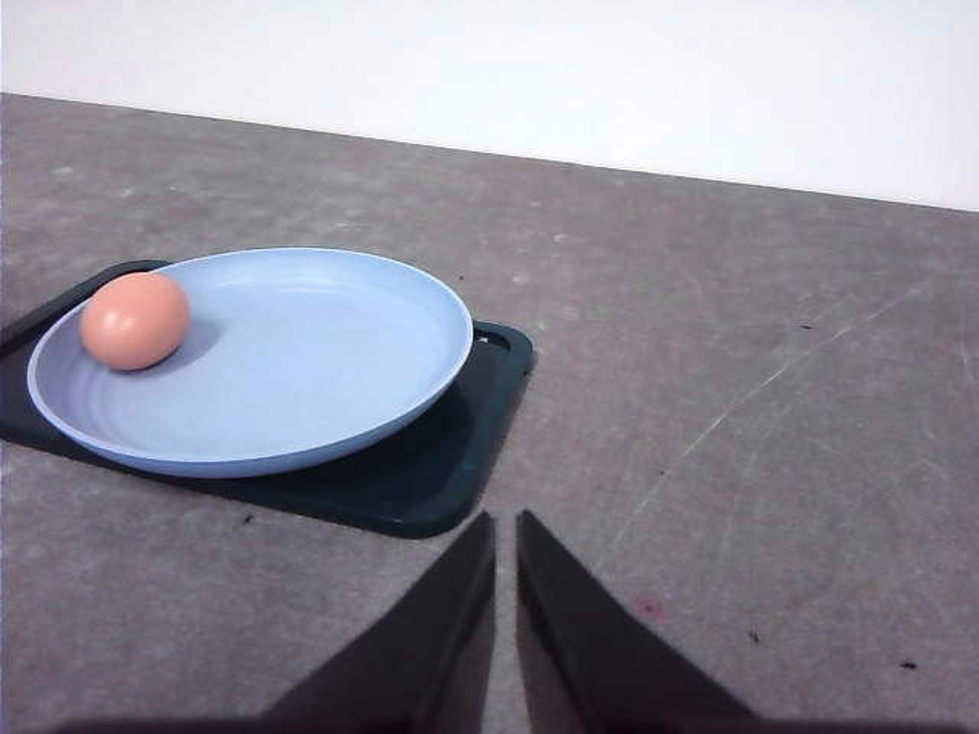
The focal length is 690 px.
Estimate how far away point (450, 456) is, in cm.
30.8
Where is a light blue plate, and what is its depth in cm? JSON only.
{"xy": [314, 352], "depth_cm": 36.5}
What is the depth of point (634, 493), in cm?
30.5
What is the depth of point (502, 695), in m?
0.223
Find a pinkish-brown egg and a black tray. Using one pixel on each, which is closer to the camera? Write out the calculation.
Pinkish-brown egg: pixel (138, 317), depth ≈ 32.5 cm
Black tray: pixel (413, 485), depth ≈ 29.1 cm
Comparison: 29.1 < 32.5
Answer: black tray
